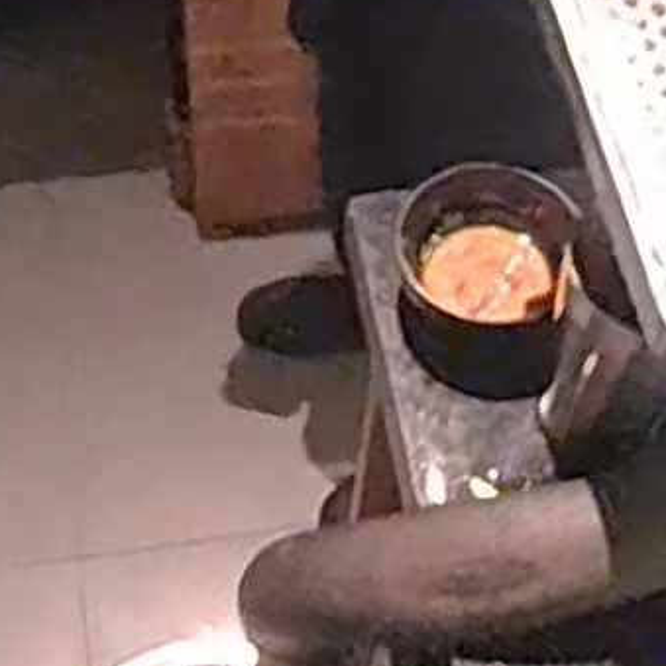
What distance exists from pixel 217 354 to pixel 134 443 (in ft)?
0.47

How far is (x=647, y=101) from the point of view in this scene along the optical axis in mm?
608

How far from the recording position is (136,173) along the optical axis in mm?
1766

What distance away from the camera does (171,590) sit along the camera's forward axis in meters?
1.50

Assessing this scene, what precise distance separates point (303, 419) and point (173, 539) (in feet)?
0.69

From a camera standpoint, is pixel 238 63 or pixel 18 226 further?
pixel 18 226

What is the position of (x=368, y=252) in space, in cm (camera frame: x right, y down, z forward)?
(2.2, -5.0, 88.2)

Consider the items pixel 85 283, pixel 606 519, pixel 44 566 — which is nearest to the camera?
pixel 606 519

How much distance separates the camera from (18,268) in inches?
68.57

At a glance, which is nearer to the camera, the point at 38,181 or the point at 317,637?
the point at 317,637

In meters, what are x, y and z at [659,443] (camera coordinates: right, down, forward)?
(0.172, 0.058, 0.753)

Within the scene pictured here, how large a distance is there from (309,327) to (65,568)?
0.39 m

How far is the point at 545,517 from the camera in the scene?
0.72 m

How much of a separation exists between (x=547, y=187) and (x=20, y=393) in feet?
3.28

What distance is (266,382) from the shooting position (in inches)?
65.17

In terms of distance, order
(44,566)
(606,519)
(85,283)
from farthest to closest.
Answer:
(85,283)
(44,566)
(606,519)

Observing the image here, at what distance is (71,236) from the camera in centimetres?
174.5

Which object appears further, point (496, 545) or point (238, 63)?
point (238, 63)

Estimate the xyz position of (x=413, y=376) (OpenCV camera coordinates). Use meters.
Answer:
(0.047, 0.026, 0.836)

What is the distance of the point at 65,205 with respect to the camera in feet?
5.76

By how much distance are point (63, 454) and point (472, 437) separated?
922mm

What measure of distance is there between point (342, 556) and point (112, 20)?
115.7 centimetres

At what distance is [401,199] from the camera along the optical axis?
0.86m
